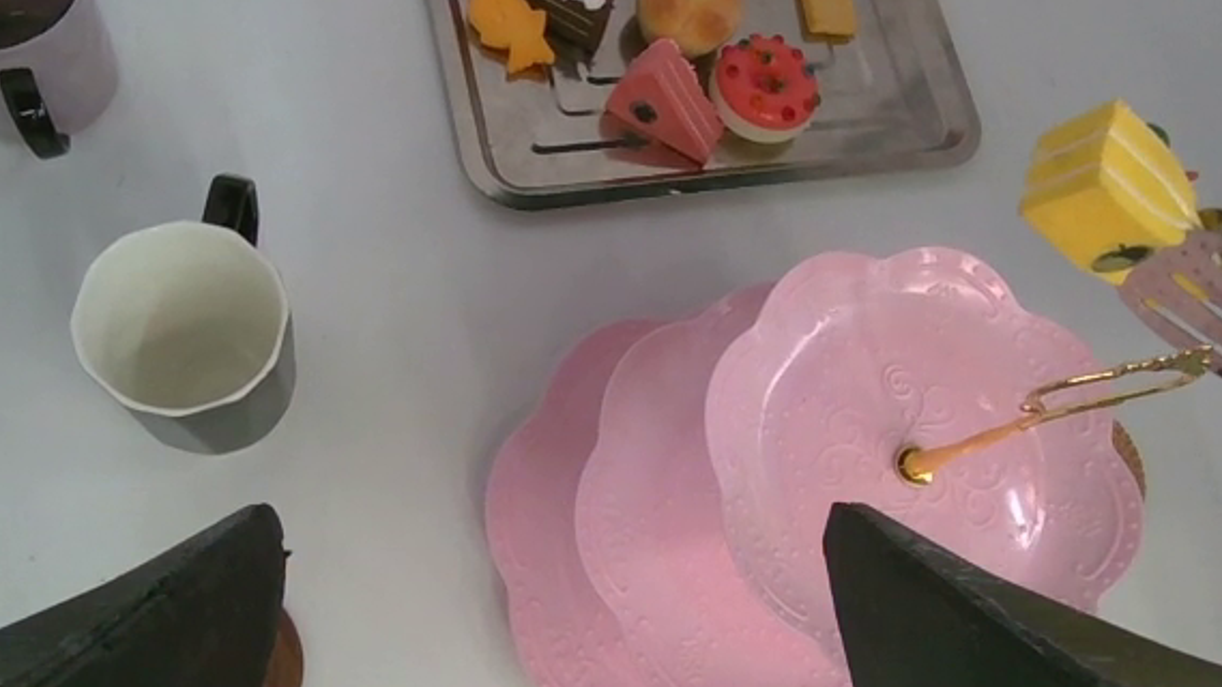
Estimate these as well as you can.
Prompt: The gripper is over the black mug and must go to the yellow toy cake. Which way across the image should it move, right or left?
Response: Right

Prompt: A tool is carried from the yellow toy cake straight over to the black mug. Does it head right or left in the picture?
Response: Left

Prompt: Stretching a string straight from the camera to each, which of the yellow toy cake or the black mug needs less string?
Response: The yellow toy cake

